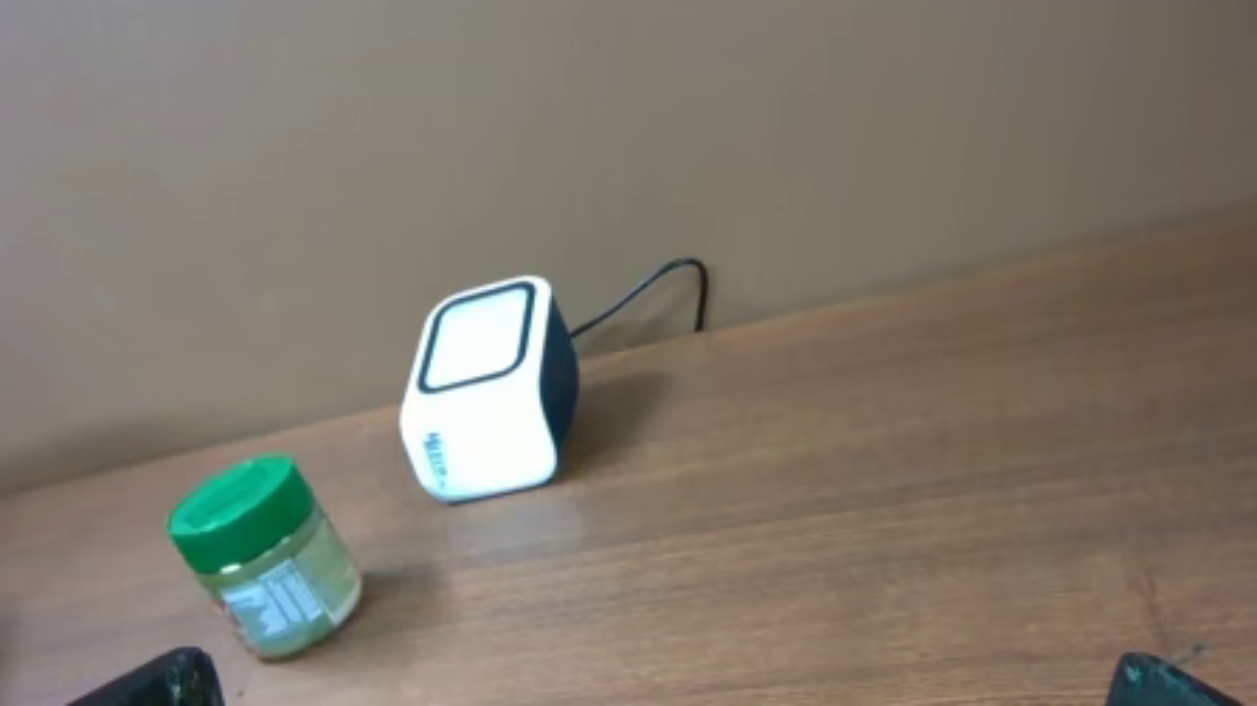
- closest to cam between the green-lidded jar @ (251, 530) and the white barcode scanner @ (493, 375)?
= green-lidded jar
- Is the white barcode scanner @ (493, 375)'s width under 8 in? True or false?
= true
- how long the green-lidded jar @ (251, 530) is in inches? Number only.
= 3.8
